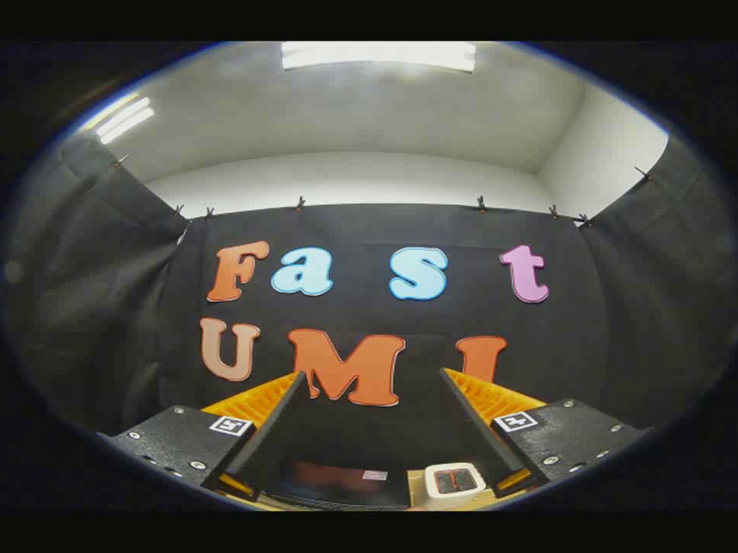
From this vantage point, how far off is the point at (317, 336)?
83.0 centimeters.

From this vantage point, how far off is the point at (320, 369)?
77.7 centimeters.

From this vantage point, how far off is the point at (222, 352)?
83.9 centimeters.

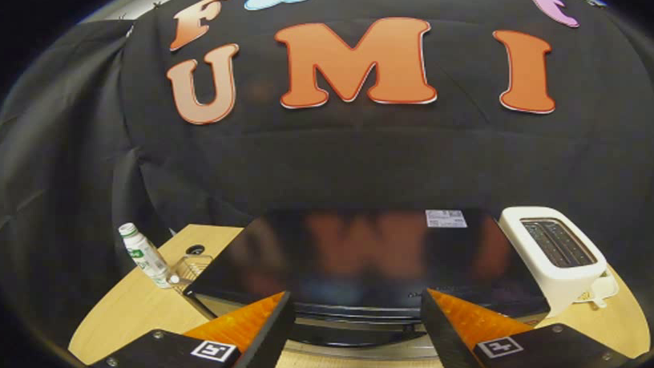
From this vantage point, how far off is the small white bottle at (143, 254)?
45.5 centimeters.

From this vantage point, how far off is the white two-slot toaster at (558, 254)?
26.3 centimeters.

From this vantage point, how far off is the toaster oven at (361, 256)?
28.3 centimeters.

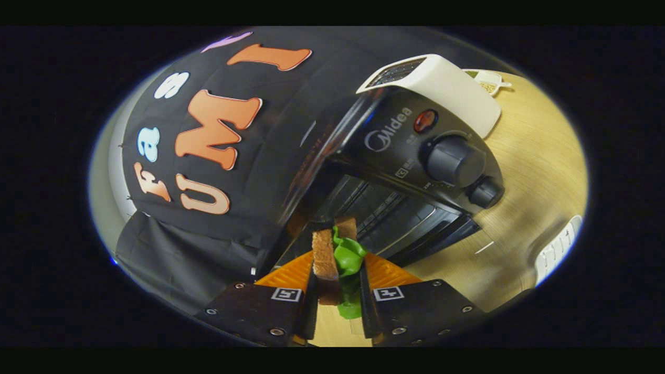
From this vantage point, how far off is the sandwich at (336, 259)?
11.0 centimeters.

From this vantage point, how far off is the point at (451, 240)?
15.7 centimeters.

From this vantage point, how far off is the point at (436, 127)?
7.7 centimeters.

